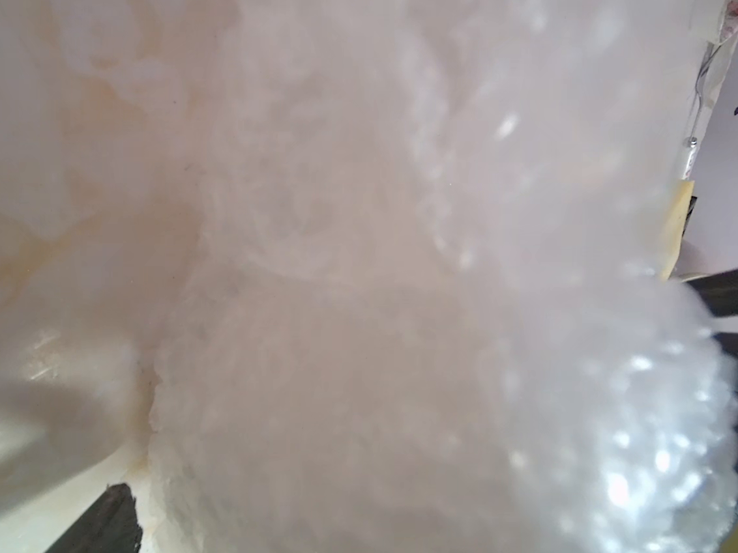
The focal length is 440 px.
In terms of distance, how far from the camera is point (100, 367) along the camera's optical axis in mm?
86

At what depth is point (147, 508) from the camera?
10.8 cm

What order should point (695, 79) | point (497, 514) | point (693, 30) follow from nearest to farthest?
point (497, 514) < point (693, 30) < point (695, 79)

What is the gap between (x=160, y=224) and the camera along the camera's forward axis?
0.283 feet

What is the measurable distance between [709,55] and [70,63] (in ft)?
1.619

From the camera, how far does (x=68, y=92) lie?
2.58 inches

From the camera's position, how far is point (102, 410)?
0.090 meters

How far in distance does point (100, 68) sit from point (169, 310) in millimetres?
49

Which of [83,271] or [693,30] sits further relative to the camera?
[693,30]

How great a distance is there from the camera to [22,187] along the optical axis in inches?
2.55

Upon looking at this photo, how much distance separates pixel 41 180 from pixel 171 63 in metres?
0.031

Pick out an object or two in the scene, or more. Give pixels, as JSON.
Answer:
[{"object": "wrap", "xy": [409, 296]}]

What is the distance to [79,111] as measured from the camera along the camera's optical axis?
68mm

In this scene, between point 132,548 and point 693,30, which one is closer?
point 132,548

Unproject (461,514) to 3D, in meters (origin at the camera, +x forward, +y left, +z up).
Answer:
(0.067, -0.012, -0.032)

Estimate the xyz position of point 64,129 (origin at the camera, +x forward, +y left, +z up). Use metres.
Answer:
(0.067, 0.052, 0.024)

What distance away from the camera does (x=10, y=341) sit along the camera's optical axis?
0.071 m
